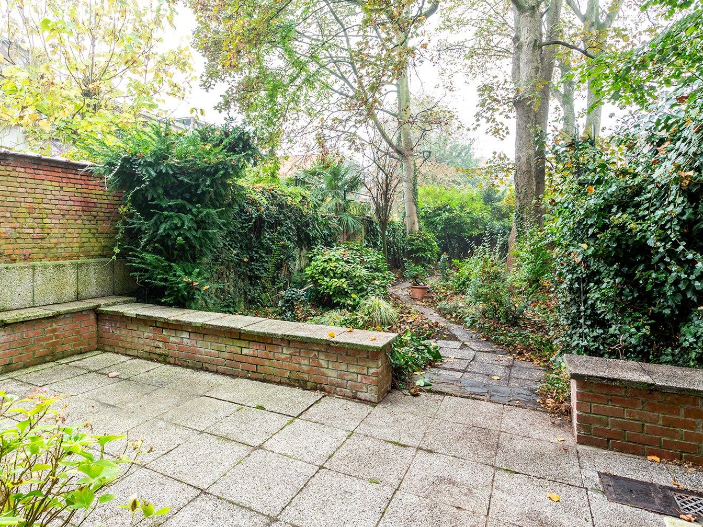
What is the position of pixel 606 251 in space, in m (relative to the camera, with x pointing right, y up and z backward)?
(2.28, 0.11, -3.44)

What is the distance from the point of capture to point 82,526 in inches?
71.4

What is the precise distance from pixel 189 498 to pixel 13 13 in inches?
439

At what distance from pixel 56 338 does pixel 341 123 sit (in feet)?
20.6

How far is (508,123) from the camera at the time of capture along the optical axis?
8964 mm

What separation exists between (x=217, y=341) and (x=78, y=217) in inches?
104

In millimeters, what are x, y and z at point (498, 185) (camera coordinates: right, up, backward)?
(3761, 2003, -9807)

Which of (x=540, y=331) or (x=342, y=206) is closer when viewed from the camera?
(x=540, y=331)

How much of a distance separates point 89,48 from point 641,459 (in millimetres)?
11694

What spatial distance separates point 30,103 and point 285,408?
7.76m

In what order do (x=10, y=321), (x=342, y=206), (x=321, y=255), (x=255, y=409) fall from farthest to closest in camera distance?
1. (x=342, y=206)
2. (x=321, y=255)
3. (x=10, y=321)
4. (x=255, y=409)

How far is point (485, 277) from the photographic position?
6.51 m

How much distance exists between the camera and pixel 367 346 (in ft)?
10.5

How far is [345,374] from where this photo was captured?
3386 millimetres

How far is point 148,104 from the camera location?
9.17 m

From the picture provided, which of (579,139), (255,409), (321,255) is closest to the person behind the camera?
(255,409)

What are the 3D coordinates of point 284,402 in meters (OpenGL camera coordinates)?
(-0.59, -1.20, -3.27)

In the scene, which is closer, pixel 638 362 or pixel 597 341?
pixel 638 362

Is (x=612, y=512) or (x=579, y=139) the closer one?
(x=612, y=512)

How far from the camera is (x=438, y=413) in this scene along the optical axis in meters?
3.15

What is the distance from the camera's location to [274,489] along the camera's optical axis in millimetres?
2102

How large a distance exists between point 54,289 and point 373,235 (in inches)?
329

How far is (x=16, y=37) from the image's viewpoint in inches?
324
